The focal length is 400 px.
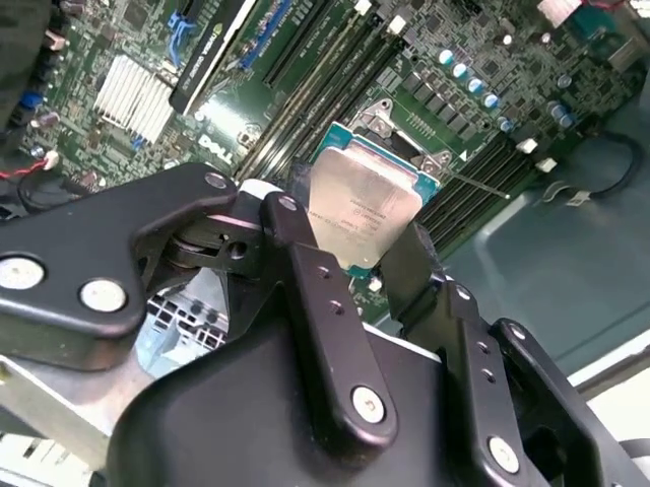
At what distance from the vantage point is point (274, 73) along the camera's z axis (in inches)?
9.90

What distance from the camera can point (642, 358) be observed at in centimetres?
16.8

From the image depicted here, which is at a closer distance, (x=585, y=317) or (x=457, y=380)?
(x=457, y=380)

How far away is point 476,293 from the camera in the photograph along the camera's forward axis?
0.895ft

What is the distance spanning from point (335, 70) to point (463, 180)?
0.383 feet

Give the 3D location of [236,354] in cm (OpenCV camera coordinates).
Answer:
(-1.4, 1.9, 6.7)

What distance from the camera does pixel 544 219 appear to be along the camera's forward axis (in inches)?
10.38

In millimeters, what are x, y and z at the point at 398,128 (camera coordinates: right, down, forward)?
(50, -75, 268)

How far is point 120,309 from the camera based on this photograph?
61mm

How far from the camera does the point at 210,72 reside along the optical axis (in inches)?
7.58

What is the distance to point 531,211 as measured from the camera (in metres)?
0.280

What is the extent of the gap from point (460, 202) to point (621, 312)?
0.134 m

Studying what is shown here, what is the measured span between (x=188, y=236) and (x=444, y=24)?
21.5 cm

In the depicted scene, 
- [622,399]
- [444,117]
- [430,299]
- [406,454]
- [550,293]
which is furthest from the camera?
[622,399]

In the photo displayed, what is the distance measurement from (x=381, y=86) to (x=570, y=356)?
7.31 inches

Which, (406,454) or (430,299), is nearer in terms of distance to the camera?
(406,454)

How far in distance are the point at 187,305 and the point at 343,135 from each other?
29.2cm

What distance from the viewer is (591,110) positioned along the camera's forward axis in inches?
10.16

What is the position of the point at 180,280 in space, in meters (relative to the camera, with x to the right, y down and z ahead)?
(-0.035, 0.010, 0.099)

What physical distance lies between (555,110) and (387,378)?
9.87 inches

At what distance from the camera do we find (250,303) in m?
0.099

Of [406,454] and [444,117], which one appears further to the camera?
[444,117]

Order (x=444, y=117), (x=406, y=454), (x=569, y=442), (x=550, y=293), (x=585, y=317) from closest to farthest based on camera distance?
(x=406, y=454), (x=569, y=442), (x=585, y=317), (x=550, y=293), (x=444, y=117)
